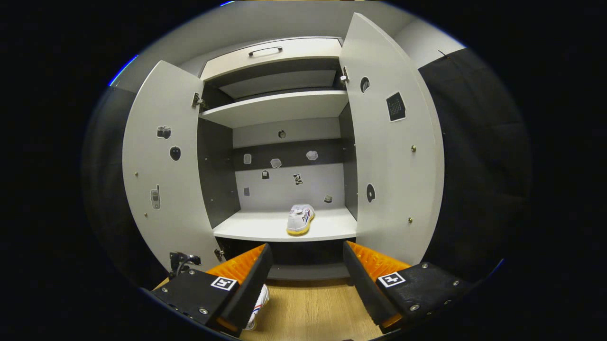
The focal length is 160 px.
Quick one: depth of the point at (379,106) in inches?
8.0 inches
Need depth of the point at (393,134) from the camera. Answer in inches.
7.1 inches
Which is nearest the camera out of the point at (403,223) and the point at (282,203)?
the point at (403,223)
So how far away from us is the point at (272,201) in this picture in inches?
26.3 inches
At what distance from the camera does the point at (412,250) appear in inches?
5.1 inches
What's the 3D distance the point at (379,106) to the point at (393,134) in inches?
2.6 inches
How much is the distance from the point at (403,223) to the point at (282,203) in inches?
22.1 inches
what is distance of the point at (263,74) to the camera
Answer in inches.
16.4 inches
